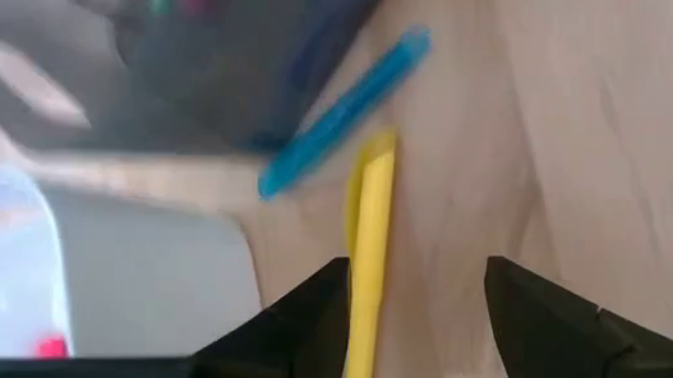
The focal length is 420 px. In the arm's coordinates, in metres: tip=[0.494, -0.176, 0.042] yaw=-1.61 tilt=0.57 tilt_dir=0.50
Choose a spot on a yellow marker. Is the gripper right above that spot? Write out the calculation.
Yellow marker: at (369, 267)
Going straight down, the gripper lands at: (449, 273)
Error right in the image: about -0.028 m
Error up in the image: about 0.003 m
Image right, in the arm's axes = (cos(yaw), sin(yaw)) = (cos(-1.61), sin(-1.61)) = (-0.039, -0.999)
Image up, in the arm's axes = (-sin(yaw), cos(yaw)) = (0.999, -0.039)
Move = error right * image right + error up * image up = -0.028 * (-0.039, -0.999) + 0.003 * (0.999, -0.039) = (0.004, 0.028) m
Goal = tip + move = (0.494, -0.176) + (0.004, 0.028) = (0.498, -0.148) m
Distance to move = sqrt(0.004^2 + 0.028^2) = 0.028 m
Lined up (within 0.02 m)? 0.028 >= 0.02, so no
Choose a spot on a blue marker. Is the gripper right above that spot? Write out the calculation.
Blue marker: at (342, 114)
Going straight down, the gripper lands at: (449, 273)
Error right in the image: about -0.037 m
Error up in the image: about 0.061 m
Image right, in the arm's axes = (cos(yaw), sin(yaw)) = (cos(-1.61), sin(-1.61)) = (-0.039, -0.999)
Image up, in the arm's axes = (-sin(yaw), cos(yaw)) = (0.999, -0.039)
Move = error right * image right + error up * image up = -0.037 * (-0.039, -0.999) + 0.061 * (0.999, -0.039) = (0.062, 0.035) m
Goal = tip + move = (0.494, -0.176) + (0.062, 0.035) = (0.556, -0.141) m
Distance to move = sqrt(0.062^2 + 0.035^2) = 0.071 m
Lined up (within 0.02 m)? 0.071 >= 0.02, so no
